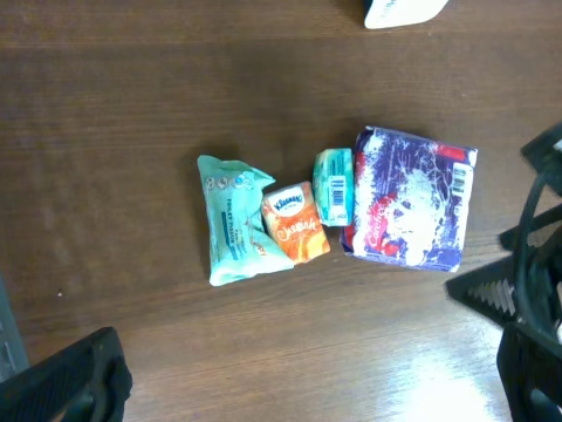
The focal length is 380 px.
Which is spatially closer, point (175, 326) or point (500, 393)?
point (175, 326)

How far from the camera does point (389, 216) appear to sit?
0.36 m

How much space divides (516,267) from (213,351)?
11.89 inches

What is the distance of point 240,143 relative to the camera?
398mm

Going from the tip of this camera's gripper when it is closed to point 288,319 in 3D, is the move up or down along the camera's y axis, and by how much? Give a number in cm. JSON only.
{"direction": "down", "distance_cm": 8.2}

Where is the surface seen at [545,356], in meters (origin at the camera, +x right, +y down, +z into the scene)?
(0.054, 0.030, 0.073)

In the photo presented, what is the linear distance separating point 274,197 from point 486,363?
0.33 metres

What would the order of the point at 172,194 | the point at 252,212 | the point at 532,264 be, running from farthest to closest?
the point at 172,194 > the point at 252,212 > the point at 532,264

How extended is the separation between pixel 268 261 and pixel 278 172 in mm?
96

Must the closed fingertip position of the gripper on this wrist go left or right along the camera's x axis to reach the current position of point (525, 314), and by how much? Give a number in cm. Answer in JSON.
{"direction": "right", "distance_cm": 13.7}

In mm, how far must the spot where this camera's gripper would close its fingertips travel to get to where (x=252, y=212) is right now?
275

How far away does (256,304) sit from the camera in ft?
1.33

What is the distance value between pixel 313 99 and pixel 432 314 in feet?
0.92

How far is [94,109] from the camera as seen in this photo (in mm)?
381

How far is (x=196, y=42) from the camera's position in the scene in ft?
1.28

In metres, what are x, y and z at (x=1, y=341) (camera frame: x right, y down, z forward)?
(-0.240, 0.113, 0.347)

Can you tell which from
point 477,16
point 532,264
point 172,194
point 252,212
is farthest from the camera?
point 477,16

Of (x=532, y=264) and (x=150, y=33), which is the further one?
(x=150, y=33)

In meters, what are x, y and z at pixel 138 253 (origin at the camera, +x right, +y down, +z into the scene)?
(-0.140, 0.042, 0.389)

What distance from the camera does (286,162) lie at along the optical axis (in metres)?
0.40

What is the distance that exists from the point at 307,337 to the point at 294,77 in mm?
278

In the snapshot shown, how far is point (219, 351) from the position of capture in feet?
1.32

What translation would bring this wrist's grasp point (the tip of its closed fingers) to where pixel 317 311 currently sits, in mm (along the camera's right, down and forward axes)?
(33, 75, 318)

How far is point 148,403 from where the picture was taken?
0.39 meters

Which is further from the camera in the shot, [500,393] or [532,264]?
[500,393]

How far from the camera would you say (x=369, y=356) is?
0.42 m

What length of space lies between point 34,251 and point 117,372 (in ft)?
1.11
